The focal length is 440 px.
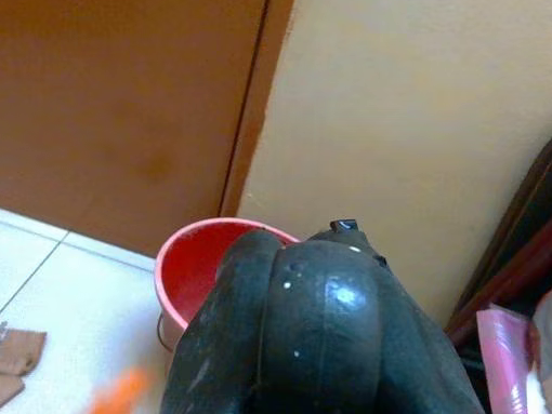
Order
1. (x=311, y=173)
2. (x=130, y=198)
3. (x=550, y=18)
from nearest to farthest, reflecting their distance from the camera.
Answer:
(x=550, y=18), (x=311, y=173), (x=130, y=198)

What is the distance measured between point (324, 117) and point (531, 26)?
0.986 feet

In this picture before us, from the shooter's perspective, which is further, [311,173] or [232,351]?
[311,173]

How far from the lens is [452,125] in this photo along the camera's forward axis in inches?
26.53

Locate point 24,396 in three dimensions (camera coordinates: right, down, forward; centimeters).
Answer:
(-42.3, 31.8, 72.3)

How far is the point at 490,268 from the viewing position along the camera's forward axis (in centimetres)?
76.1

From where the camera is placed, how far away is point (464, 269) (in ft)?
2.765

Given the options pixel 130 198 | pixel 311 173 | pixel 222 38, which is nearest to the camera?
pixel 222 38

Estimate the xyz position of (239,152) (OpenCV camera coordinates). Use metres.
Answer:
(-0.065, -0.097, 0.793)

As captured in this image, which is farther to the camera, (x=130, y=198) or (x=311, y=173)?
(x=130, y=198)

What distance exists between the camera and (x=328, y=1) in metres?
0.606

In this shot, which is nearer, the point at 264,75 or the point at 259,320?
the point at 259,320

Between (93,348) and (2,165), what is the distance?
43.2 cm

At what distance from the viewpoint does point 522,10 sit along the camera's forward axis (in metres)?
0.567

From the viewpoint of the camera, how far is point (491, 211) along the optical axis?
0.753m

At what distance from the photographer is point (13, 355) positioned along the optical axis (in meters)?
0.756

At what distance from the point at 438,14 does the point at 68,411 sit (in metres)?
0.830

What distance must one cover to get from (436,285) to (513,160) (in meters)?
0.306

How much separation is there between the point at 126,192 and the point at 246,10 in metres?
0.450

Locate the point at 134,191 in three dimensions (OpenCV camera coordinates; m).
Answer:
(-0.288, -0.031, 0.894)

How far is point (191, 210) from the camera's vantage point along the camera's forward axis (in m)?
0.899

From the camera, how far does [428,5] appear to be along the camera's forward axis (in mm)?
584

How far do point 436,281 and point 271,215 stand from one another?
1.167 feet
